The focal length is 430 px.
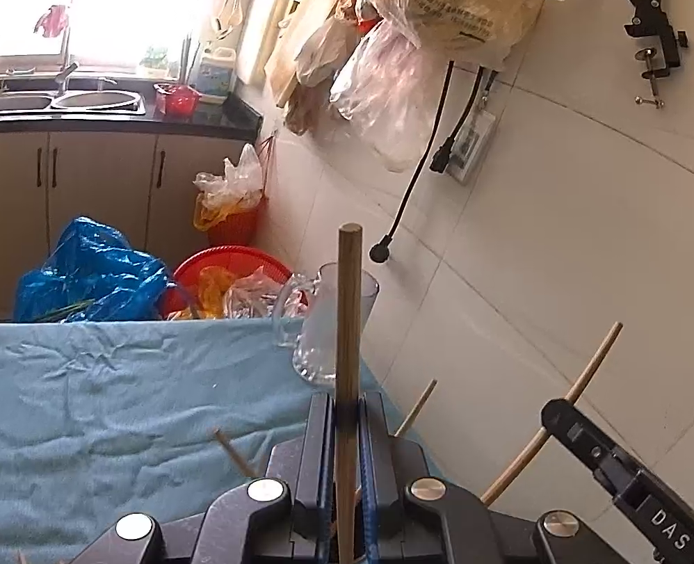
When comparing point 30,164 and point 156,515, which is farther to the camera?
point 30,164

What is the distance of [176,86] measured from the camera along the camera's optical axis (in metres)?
1.361

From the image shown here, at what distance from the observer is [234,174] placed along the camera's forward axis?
3.825 ft

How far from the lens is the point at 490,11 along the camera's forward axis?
0.438 metres

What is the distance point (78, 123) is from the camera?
1.054 m

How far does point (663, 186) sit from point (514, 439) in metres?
0.390

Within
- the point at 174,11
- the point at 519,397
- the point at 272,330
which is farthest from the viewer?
the point at 174,11

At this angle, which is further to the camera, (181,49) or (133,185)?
(181,49)

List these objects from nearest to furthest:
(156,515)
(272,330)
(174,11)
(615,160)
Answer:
(156,515), (615,160), (272,330), (174,11)

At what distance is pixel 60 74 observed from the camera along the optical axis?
1.183m

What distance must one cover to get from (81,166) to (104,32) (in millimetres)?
728

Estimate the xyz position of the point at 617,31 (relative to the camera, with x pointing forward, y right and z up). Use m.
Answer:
(0.384, 0.333, 0.313)

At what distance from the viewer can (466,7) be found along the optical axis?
436 millimetres

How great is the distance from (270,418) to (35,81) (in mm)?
1701

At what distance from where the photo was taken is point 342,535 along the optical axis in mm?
112

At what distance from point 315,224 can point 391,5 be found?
0.604 m

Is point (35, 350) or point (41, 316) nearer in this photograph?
point (35, 350)

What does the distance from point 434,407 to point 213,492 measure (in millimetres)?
417

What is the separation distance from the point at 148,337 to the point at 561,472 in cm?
58.4

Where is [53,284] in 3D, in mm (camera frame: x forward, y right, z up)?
(708, -585, -1)

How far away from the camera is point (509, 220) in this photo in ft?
1.846

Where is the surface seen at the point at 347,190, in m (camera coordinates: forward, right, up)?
(0.904, 0.001, 0.197)

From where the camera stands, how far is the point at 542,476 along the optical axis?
1.636 ft
